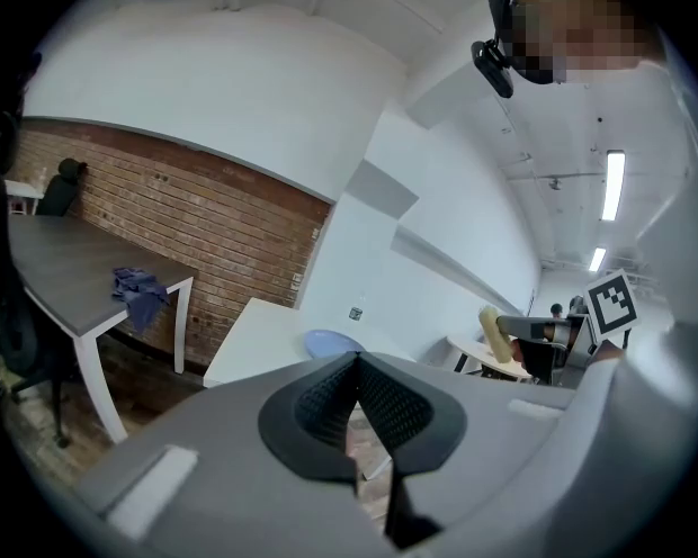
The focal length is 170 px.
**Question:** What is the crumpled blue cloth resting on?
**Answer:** A dark-topped table with white legs

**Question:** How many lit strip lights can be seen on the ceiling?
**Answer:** Two

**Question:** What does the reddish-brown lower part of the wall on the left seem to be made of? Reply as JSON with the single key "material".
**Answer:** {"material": "brick"}

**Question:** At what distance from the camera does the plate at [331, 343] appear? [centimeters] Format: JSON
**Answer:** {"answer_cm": 68.1}

